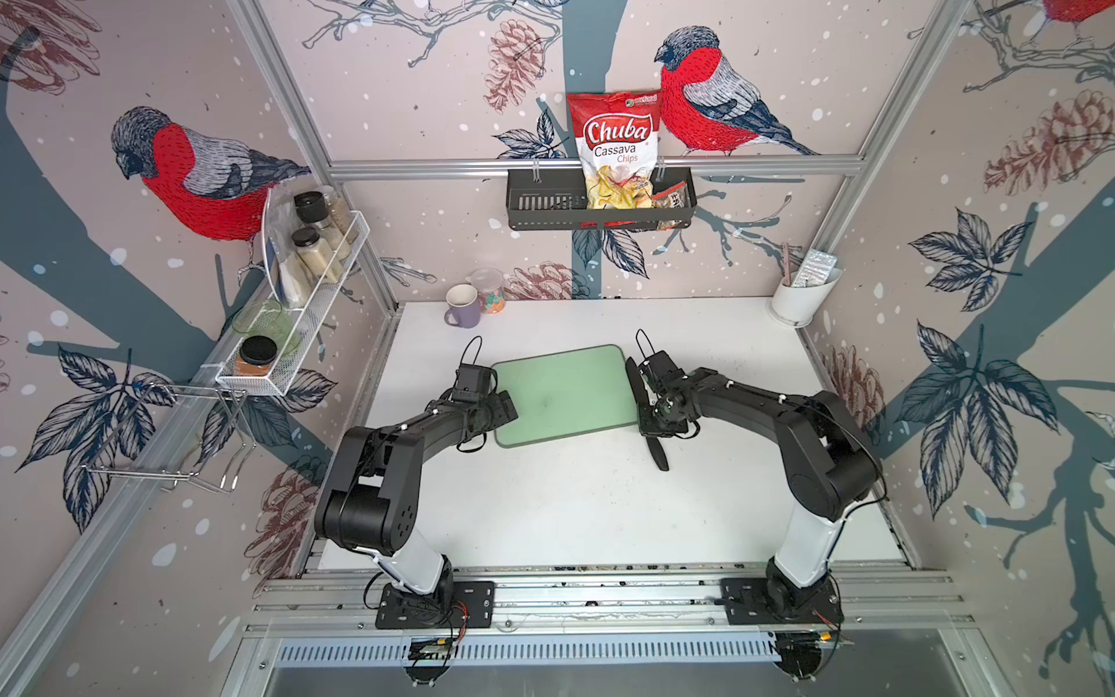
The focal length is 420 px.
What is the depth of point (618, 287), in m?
1.24
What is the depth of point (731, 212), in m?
1.10
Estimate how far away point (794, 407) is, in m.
0.53
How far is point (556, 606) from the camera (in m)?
0.76
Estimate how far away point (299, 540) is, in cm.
86.0
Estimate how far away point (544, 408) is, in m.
1.00
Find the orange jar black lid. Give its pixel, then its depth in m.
(256, 354), 0.605 m
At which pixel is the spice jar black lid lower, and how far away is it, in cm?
(311, 248), 76.5 cm
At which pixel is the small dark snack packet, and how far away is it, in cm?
(676, 197), 87.0 cm
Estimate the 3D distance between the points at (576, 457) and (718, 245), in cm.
69.7
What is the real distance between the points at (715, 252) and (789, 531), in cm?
78.2
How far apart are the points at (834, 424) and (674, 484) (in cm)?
42.0
